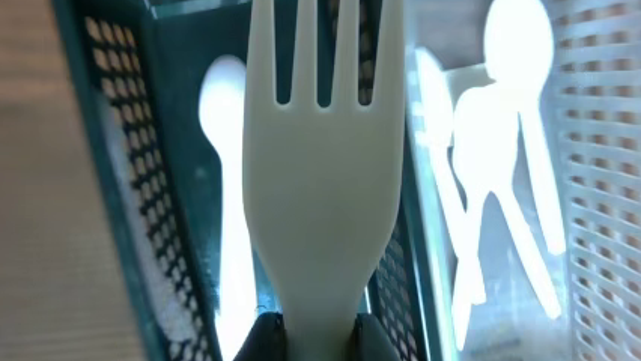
Is pixel [173, 313] more remote from the camera than pixel [491, 328]?
Answer: no
Estimate depth: pixel [203, 300]. Tell me briefly.
Answer: 28.7 cm.
Between pixel [51, 257] and pixel [401, 300], what's the distance? Tell me briefly.
Answer: I get 20.0 cm.
When you look at this photo, can you tell me which of the two, pixel [122, 239] or pixel [401, 300], is positioned farther away from the camera that took it? Tell me briefly.
Answer: Pixel [401, 300], it's more distant.
